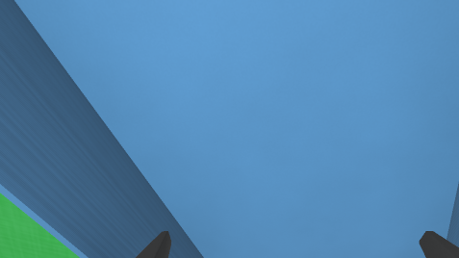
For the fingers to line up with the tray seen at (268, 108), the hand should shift 11 mm left.
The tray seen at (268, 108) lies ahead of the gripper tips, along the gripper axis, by 33 mm.
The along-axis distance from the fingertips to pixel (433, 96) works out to 31 mm.
